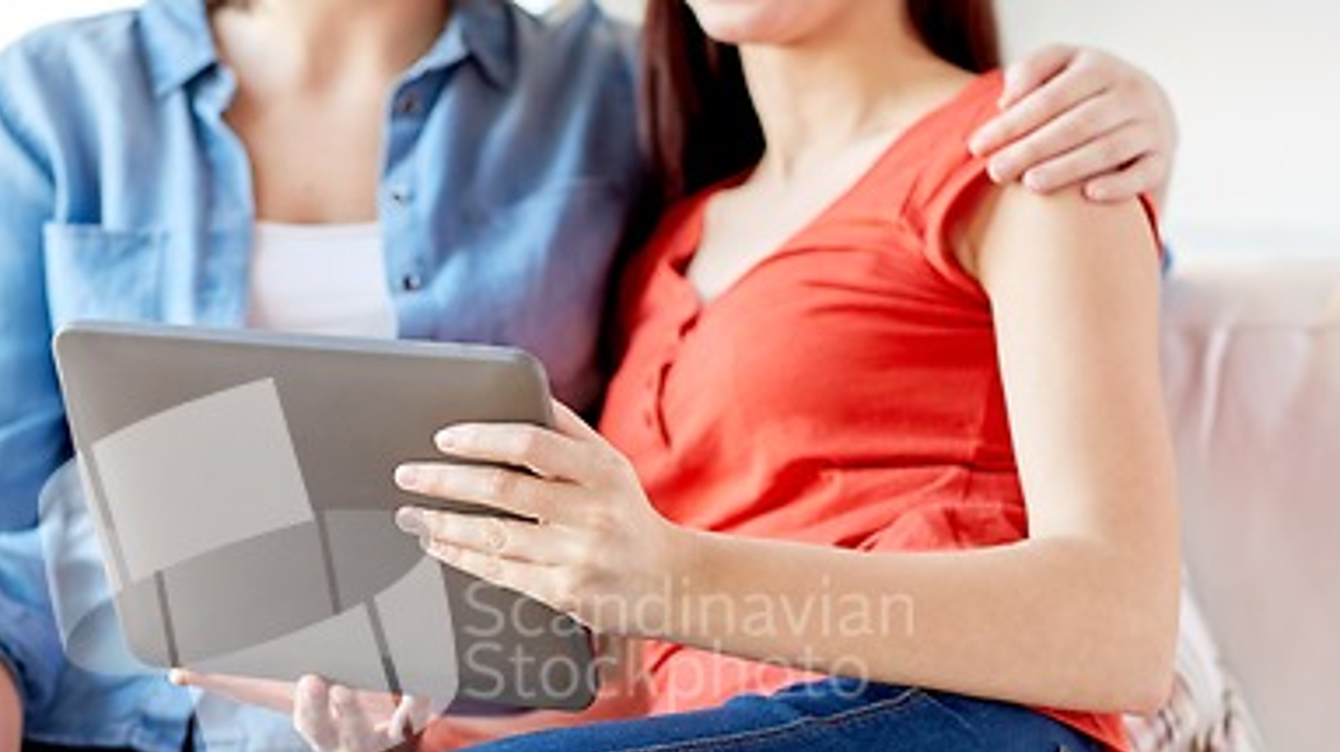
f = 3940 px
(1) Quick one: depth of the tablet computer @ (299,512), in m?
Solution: 1.926 meters
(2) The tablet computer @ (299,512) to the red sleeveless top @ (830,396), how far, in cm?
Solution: 30.8 centimeters
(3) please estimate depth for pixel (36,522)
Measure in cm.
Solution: 223.3 centimeters
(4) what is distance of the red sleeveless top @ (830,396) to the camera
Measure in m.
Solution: 2.055 meters
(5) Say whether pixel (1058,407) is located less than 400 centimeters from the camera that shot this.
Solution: yes
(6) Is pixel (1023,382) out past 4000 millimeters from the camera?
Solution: no
